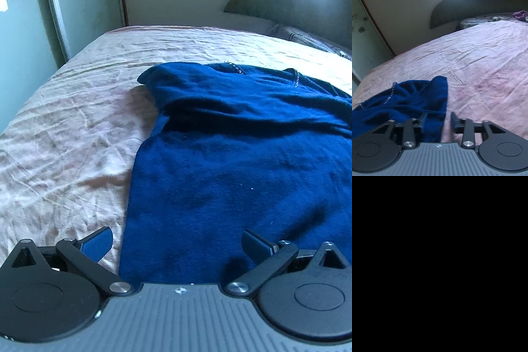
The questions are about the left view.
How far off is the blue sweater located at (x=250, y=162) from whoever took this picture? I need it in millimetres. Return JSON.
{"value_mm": 197}
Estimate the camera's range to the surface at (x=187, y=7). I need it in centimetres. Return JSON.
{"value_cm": 107.8}
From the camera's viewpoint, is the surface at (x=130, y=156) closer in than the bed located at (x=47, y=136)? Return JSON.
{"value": true}
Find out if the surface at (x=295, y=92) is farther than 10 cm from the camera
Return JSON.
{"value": true}
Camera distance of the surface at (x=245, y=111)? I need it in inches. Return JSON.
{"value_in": 9.1}
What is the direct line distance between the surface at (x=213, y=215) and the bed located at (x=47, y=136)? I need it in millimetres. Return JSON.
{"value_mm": 247}
